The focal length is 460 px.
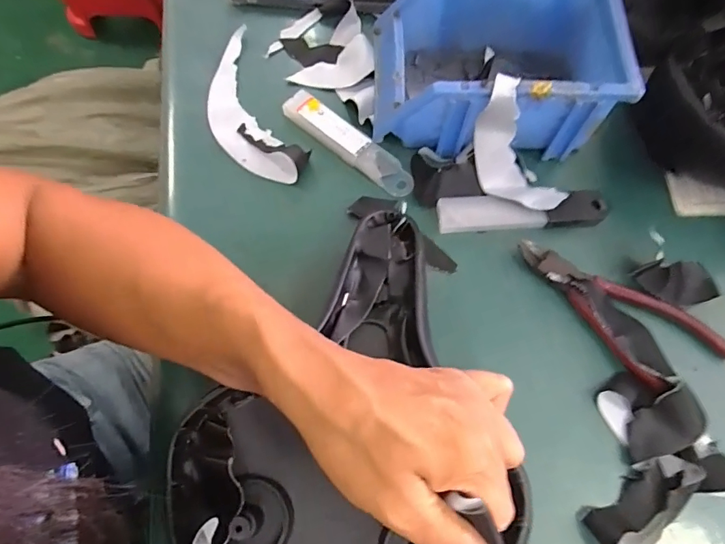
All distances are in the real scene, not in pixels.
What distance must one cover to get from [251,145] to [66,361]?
26.6cm

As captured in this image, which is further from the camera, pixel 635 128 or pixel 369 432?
pixel 635 128

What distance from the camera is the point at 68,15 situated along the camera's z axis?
1.499 meters

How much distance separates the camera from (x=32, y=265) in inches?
9.71

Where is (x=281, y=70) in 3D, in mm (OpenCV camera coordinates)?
(-72, -179, 410)

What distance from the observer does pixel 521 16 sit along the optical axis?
14.95 inches

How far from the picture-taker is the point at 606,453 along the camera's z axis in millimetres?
301

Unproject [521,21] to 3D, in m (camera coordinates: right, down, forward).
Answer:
(0.131, -0.208, 0.383)

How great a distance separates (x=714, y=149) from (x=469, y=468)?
0.309m

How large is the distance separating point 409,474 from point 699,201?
0.336m

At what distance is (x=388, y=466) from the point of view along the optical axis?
18.1 cm

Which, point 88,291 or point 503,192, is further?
point 503,192

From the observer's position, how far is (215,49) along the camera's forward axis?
1.346 ft

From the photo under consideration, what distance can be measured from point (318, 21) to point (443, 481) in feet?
1.340

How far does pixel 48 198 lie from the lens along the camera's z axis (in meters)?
0.248

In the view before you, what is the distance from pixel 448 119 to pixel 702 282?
0.704 ft

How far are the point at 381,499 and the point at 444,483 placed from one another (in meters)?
0.026

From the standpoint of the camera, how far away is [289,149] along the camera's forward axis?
353 millimetres

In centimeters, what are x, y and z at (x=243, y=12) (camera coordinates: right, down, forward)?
(-11.2, -24.4, 43.4)

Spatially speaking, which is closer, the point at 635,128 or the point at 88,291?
the point at 88,291

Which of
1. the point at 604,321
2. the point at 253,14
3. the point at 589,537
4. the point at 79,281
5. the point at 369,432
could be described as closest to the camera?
the point at 369,432

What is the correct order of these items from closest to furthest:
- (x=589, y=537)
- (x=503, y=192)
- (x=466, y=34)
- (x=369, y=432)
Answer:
(x=369, y=432), (x=589, y=537), (x=503, y=192), (x=466, y=34)

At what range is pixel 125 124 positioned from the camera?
866 mm
